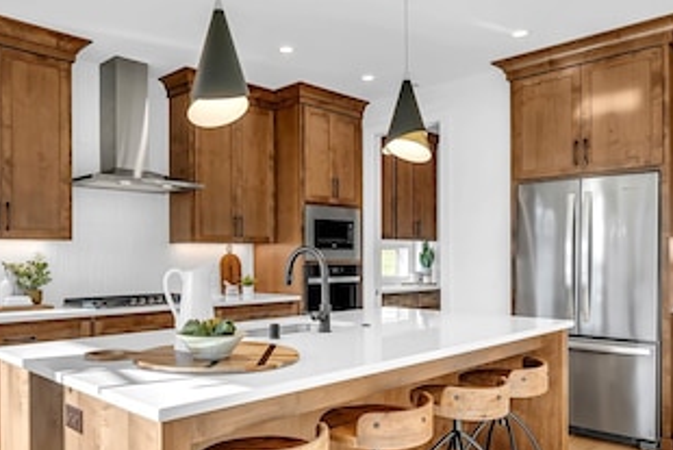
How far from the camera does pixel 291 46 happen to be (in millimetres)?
4410

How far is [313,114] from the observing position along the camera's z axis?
18.0 ft

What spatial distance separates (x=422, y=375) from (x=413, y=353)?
29 cm

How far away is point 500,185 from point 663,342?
5.43 feet

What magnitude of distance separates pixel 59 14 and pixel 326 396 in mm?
2952

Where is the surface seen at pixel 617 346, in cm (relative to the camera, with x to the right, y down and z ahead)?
(179, 80, 416)

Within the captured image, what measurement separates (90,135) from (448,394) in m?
3.30

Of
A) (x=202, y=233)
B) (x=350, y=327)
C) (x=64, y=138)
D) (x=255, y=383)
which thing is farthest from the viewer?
(x=202, y=233)

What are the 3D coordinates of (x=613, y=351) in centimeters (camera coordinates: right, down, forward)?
(177, 83, 417)

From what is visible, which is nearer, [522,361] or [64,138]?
[522,361]

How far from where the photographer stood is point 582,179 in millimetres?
4395

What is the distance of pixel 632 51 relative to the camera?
14.0 feet

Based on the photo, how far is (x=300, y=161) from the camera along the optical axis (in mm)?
5318

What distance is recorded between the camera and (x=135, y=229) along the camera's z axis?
4721mm

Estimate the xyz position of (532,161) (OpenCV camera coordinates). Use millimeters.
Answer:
(1380, -435, 4656)

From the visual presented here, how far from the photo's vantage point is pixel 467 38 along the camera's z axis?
14.3ft

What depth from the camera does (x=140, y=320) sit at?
3902mm

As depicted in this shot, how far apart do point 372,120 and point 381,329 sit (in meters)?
3.48

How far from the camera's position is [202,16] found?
3.78 meters

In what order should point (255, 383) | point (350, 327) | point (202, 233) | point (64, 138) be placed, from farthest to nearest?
point (202, 233), point (64, 138), point (350, 327), point (255, 383)

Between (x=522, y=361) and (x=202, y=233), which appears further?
(x=202, y=233)

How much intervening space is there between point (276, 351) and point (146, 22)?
8.54 ft

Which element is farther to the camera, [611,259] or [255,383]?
[611,259]
